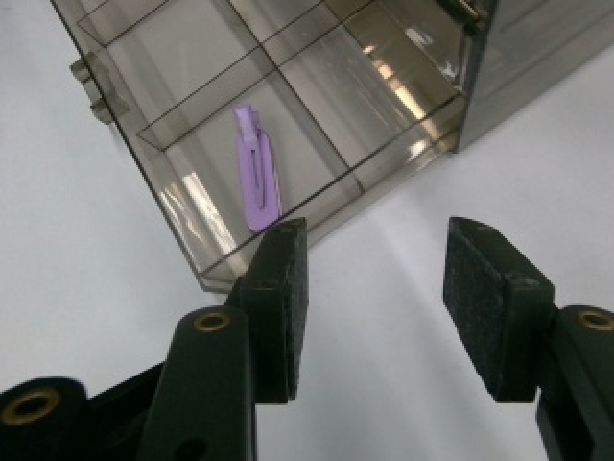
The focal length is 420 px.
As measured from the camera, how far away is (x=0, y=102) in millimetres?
225

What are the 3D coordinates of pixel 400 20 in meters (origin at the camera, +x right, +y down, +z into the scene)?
(0.041, -0.092, 0.179)

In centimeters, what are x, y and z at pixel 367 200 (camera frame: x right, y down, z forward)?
(2.4, -1.2, 16.5)

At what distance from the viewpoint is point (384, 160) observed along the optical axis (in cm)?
15.8

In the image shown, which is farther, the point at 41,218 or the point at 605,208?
the point at 41,218

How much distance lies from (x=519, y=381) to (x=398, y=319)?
83 mm

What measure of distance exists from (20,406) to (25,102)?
0.210 metres

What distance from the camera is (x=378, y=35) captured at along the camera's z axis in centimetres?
18.0

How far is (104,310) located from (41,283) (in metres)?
0.035

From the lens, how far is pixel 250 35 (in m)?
0.197

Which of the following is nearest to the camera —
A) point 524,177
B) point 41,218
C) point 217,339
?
point 217,339

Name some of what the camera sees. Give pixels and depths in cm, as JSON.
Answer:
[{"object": "purple clip", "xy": [258, 179], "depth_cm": 17.4}]

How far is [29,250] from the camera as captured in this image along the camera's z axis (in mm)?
200

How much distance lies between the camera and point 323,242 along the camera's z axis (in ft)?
0.546

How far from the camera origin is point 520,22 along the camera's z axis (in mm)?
98

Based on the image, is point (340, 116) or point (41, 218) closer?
point (340, 116)

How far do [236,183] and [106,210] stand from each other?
6.2cm

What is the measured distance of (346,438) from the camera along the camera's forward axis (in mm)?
148
